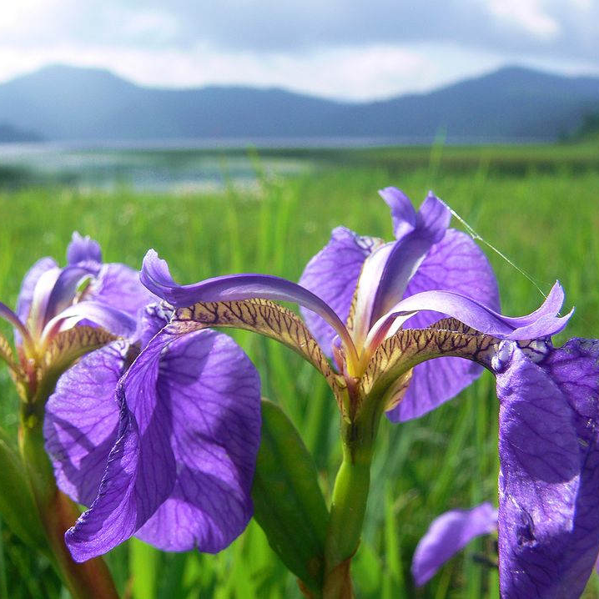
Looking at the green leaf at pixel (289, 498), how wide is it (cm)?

1.1 centimetres.

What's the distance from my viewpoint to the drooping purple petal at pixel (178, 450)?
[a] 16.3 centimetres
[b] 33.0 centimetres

a

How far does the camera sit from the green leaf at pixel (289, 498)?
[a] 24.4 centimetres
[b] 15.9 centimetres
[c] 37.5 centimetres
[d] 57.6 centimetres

b

